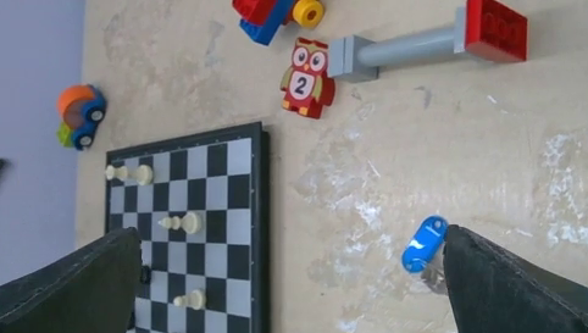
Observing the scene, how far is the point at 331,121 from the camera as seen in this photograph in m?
0.495

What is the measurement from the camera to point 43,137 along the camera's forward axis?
34.81 inches

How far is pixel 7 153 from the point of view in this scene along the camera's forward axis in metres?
0.846

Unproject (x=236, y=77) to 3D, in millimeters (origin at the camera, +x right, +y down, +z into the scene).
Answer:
(-65, -100, 595)

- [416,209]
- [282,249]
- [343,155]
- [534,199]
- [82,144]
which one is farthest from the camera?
[82,144]

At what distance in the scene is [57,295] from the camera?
95mm

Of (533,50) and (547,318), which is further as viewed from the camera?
(533,50)

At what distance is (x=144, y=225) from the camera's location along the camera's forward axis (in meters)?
0.664

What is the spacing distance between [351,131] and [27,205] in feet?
2.062

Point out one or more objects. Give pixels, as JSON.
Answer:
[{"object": "keyring", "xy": [425, 243]}]

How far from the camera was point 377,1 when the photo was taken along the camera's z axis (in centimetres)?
47.0

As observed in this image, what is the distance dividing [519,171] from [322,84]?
0.190m

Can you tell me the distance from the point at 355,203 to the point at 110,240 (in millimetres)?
359

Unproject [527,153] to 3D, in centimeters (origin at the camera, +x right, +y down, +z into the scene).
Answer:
(16.4, -0.9, 37.1)

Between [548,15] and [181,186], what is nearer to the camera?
[548,15]

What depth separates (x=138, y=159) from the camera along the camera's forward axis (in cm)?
68.9

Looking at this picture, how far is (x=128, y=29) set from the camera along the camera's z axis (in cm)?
77.4

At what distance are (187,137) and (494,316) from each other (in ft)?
1.766
